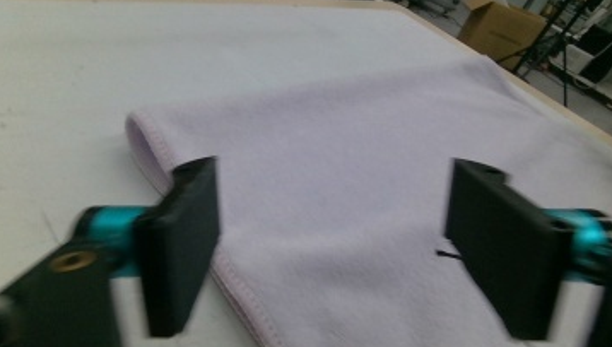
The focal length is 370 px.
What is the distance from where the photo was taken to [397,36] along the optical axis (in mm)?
430

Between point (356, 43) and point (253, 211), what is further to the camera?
point (356, 43)

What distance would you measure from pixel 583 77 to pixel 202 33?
3.253 metres

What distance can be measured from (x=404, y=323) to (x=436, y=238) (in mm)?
60

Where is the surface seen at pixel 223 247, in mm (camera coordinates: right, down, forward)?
(-35, 31, 157)

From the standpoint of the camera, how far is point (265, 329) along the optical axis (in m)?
0.138

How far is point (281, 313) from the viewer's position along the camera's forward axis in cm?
14.4

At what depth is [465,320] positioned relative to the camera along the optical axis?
0.555 ft

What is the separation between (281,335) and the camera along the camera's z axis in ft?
0.453

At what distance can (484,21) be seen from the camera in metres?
2.459

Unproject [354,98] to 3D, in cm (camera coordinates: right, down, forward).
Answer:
(3.8, -5.8, 28.8)

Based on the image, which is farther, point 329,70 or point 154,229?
point 329,70

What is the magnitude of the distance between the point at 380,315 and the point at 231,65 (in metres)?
0.196

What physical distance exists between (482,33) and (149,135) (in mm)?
2809

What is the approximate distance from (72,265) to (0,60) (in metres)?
0.203

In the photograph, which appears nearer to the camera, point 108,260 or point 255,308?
point 108,260

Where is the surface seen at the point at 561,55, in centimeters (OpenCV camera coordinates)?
(180.2, -83.3, 262.0)

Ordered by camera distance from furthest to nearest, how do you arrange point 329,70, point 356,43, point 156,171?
1. point 356,43
2. point 329,70
3. point 156,171

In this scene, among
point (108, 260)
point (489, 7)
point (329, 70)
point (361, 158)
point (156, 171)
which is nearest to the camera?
point (108, 260)

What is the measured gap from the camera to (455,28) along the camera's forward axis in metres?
2.964

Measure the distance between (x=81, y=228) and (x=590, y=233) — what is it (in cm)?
9.8

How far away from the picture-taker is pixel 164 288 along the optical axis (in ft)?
0.220

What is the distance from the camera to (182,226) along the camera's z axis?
0.071 meters
